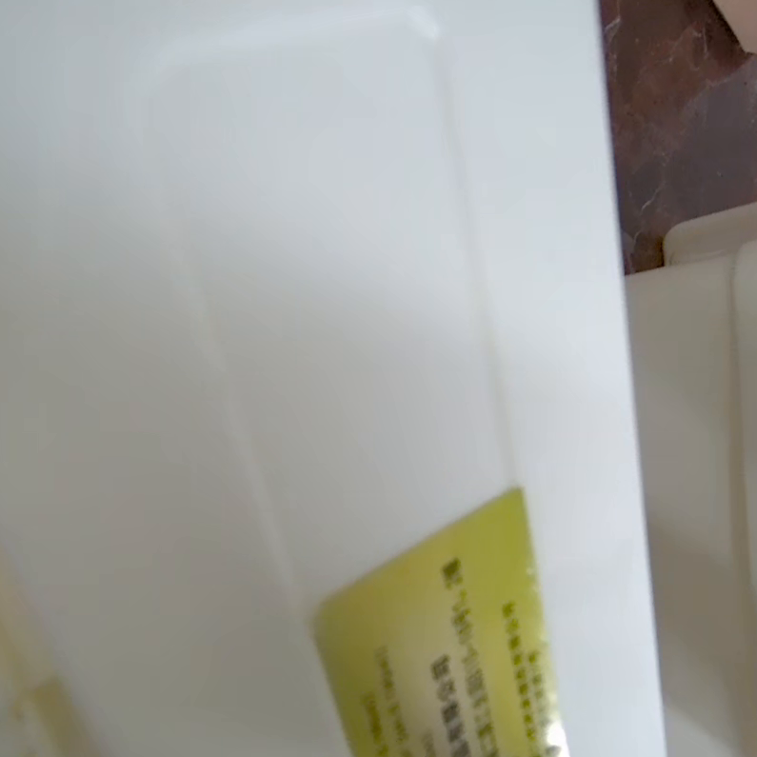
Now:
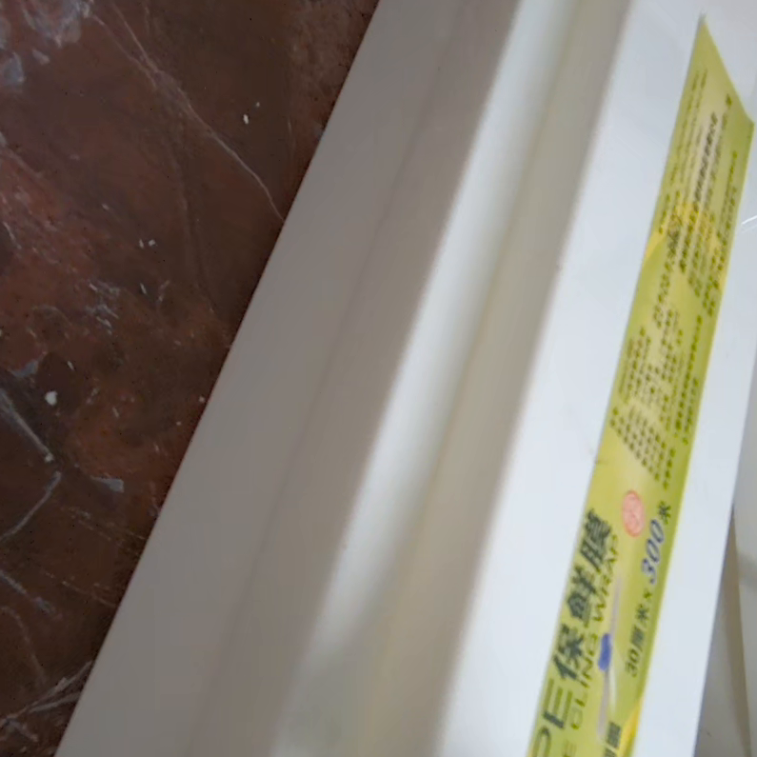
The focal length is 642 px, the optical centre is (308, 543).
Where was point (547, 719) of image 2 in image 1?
out of view
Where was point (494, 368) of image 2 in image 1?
out of view
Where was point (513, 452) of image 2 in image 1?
out of view
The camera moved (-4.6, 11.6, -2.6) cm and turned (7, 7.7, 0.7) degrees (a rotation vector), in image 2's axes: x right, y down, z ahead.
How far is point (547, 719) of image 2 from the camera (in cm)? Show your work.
In image 1: out of view, so can't triangulate
Depth ≈ 9.6 cm
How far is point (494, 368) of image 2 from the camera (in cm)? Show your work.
In image 1: out of view, so can't triangulate
Depth ≈ 9.7 cm
